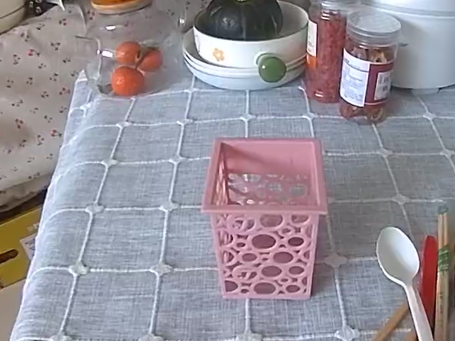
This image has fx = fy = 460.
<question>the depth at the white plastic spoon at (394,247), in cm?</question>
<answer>36.4 centimeters</answer>
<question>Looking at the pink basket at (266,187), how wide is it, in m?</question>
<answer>0.067 meters</answer>
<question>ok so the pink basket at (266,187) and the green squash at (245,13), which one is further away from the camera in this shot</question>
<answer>The green squash</answer>
